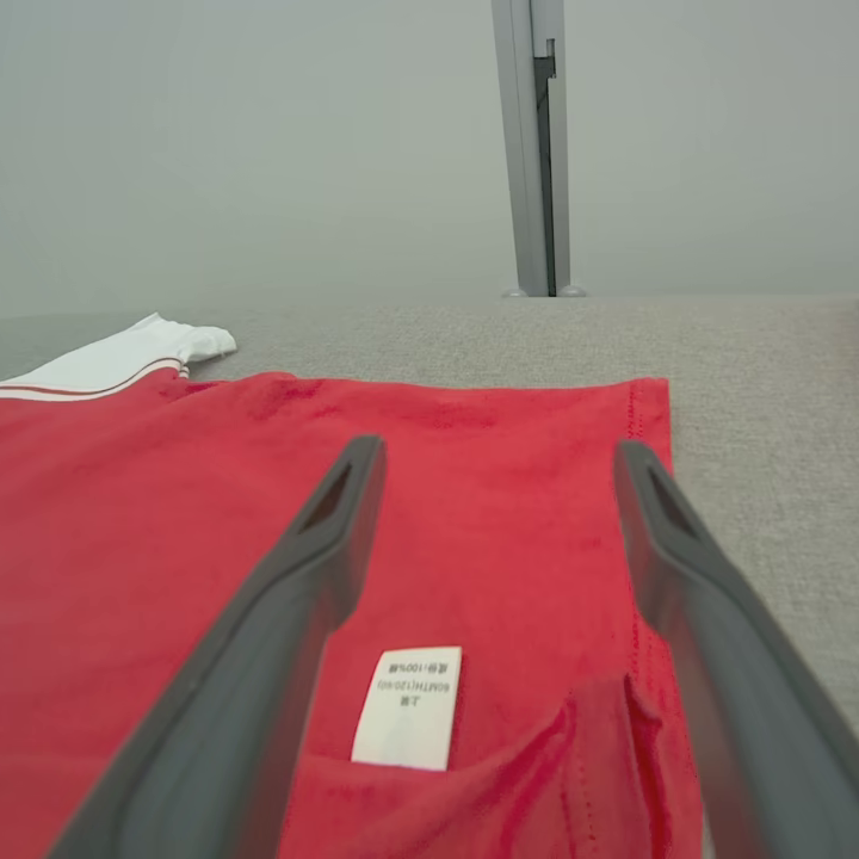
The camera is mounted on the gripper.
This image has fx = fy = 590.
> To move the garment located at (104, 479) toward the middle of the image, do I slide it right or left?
right
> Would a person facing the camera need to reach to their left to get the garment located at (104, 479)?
no
